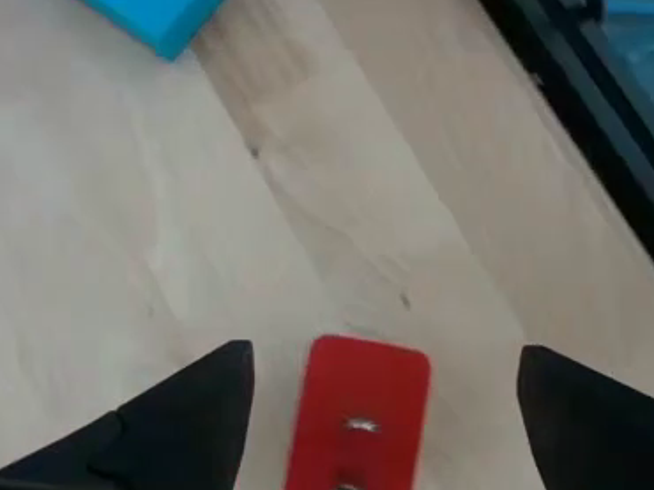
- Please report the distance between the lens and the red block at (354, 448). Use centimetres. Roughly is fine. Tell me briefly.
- The camera is separated from the red block at (354, 448) by 12 centimeters.
